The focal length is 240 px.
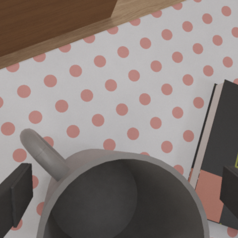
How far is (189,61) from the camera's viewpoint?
0.852 feet

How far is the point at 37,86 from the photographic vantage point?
0.716ft

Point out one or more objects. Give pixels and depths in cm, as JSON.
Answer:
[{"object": "mug", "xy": [114, 195], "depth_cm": 22.2}]

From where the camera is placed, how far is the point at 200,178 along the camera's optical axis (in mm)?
230

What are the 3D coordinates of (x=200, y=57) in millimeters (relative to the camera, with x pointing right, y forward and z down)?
(86, 263, -65)

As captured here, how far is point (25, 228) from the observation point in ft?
0.668

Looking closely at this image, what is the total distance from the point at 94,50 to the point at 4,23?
575mm

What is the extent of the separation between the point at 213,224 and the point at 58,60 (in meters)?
0.220

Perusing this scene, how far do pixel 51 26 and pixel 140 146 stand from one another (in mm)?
733

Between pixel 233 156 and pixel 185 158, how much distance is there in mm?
44

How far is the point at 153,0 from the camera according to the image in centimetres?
104.0

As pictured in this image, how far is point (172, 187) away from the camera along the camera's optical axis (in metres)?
0.145

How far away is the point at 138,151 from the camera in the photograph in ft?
0.773

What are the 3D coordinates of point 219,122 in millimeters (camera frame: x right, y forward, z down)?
(96, 241, 4)

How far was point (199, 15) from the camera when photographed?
268mm
